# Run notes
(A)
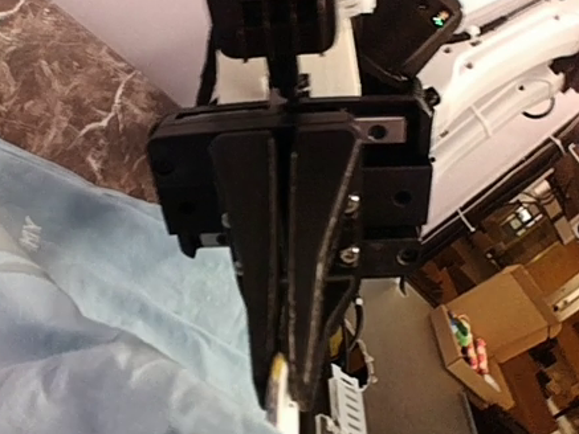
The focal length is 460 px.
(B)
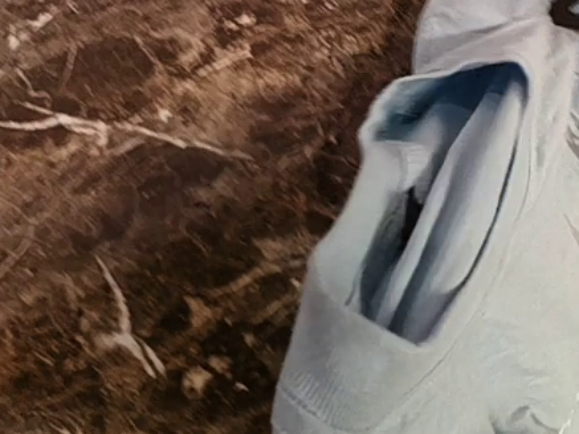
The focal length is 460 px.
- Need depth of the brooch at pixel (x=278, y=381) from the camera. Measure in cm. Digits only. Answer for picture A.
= 10
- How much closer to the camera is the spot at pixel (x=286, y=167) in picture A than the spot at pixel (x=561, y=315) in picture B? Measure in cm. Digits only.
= 9
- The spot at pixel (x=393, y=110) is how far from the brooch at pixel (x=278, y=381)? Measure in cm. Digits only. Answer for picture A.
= 11
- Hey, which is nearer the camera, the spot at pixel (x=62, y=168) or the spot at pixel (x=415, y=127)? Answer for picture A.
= spot at pixel (x=415, y=127)
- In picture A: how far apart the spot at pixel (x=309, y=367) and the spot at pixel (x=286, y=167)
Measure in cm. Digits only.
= 6
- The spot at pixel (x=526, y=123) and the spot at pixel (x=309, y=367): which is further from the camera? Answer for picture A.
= spot at pixel (x=526, y=123)
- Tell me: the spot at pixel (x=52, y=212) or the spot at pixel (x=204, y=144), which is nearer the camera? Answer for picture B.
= spot at pixel (x=52, y=212)
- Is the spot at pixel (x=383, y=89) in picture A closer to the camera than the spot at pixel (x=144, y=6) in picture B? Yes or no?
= Yes.
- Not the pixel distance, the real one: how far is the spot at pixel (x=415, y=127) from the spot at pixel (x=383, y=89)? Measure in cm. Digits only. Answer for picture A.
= 7
